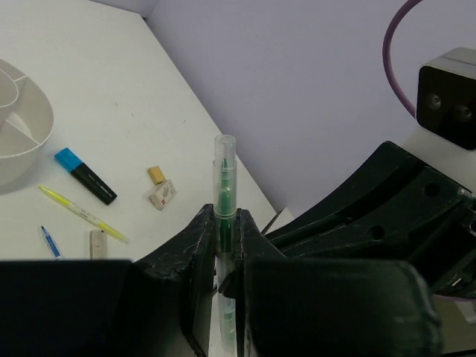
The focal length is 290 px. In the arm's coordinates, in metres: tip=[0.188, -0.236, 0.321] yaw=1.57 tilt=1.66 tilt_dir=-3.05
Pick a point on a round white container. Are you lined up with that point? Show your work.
Round white container: pixel (25, 108)
Going straight down, the gripper lands at: (26, 348)
Offset right in the picture ≈ -0.143 m
Offset up in the picture ≈ 0.242 m
Picture right, in the arm's axes = (cos(yaw), sin(yaw)) = (cos(1.57), sin(1.57)) = (0.001, 1.000)
Picture up, in the arm's axes = (-sin(yaw), cos(yaw)) = (-1.000, 0.001)
Move = offset right * picture right + offset up * picture up = -0.143 * (0.001, 1.000) + 0.242 * (-1.000, 0.001) = (-0.242, -0.143) m
New position = tip + move = (0.188, -0.236) + (-0.242, -0.143) = (-0.054, -0.379) m
Length of the move = sqrt((-0.242)^2 + (-0.143)^2) = 0.281 m
Lined up (within 0.02 m)? 0.281 >= 0.02, so no
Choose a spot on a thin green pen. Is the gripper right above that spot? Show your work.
Thin green pen: pixel (224, 174)
Going straight down, the gripper lands at: (26, 348)
Offset right in the picture ≈ -0.026 m (measured parallel to the ground, though from here the point appears right of the landing spot)
Offset up in the picture ≈ -0.012 m (measured parallel to the ground, though from here the point appears above the landing spot)
Picture right, in the arm's axes = (cos(yaw), sin(yaw)) = (cos(1.57), sin(1.57)) = (0.001, 1.000)
Picture up, in the arm's axes = (-sin(yaw), cos(yaw)) = (-1.000, 0.001)
Move = offset right * picture right + offset up * picture up = -0.026 * (0.001, 1.000) + (-0.012) * (-1.000, 0.001) = (0.012, -0.026) m
New position = tip + move = (0.188, -0.236) + (0.012, -0.026) = (0.200, -0.262) m
Length of the move = sqrt(0.012^2 + (-0.026)^2) = 0.029 m
Lined up (within 0.02 m)? 0.029 >= 0.02, so no
